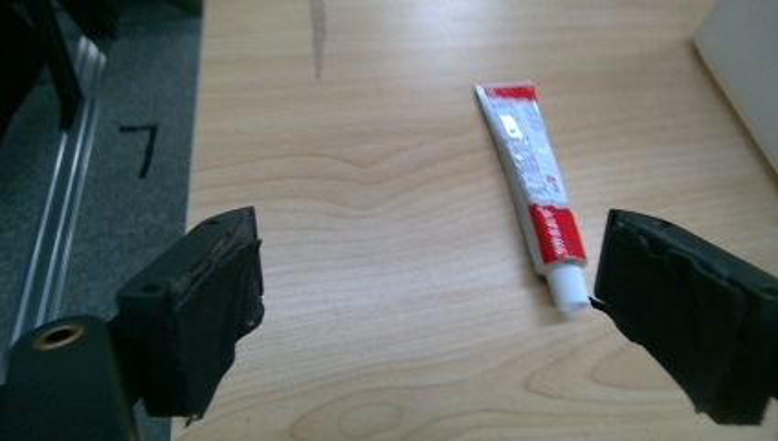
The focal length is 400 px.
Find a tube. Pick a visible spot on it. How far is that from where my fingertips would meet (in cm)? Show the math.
Where the fingertips would meet: at (423, 247), depth ~ 11.4 cm
Tube: at (509, 100), depth ~ 22.1 cm
Forward = object depth - fingertip depth = 22.1 - 11.4 = 10.7 cm
Right of the fingertips ~ 5.7 cm
Down from the fingertips ~ -7.5 cm
Straight-line distance = sqrt(forward**2 + right**2 + down**2) = sqrt(10.7**2 + 5.7**2 + (-7.5)**2) = 14.3 cm
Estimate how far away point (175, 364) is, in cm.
6.3
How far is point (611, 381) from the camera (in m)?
0.167
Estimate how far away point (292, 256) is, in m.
0.188
